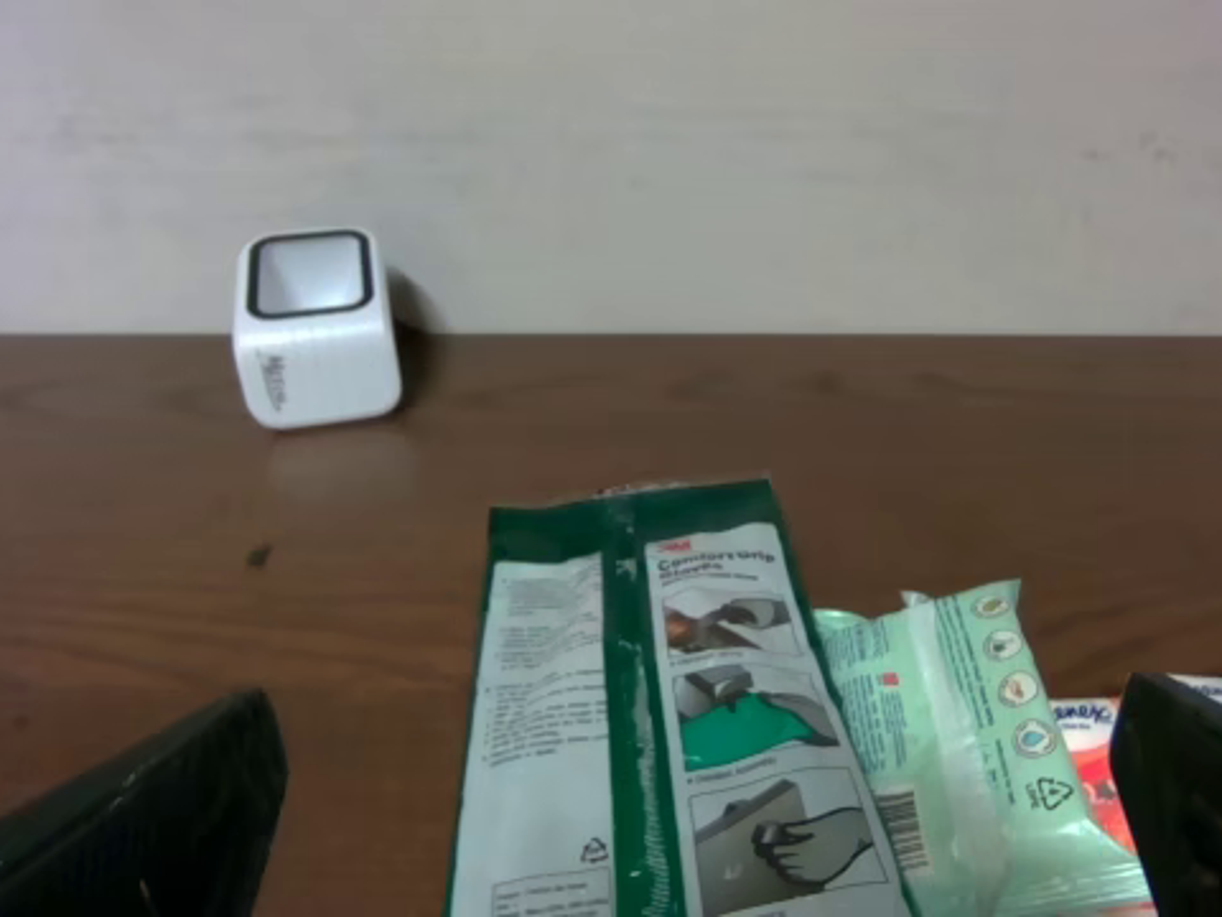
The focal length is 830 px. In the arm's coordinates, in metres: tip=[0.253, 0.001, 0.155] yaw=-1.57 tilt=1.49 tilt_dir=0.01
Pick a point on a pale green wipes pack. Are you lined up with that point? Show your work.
Pale green wipes pack: at (1004, 849)
Going straight down, the gripper lands: below the image
Gap right in the image ~ 0.085 m
Gap up in the image ~ 0.080 m
Image right, in the arm's axes = (cos(yaw), sin(yaw)) = (cos(-1.57), sin(-1.57)) = (0.001, -1.000)
Image up, in the arm's axes = (-sin(yaw), cos(yaw)) = (1.000, 0.001)
Move = gap right * image right + gap up * image up = 0.085 * (0.001, -1.000) + 0.080 * (1.000, 0.001) = (0.080, -0.085) m
New position = tip + move = (0.253, 0.001) + (0.080, -0.085) = (0.333, -0.084) m
Distance to move = sqrt(0.080**2 + (-0.085)**2) = 0.117 m
Lined up (within 0.02 m)? 0.117 >= 0.02, so no
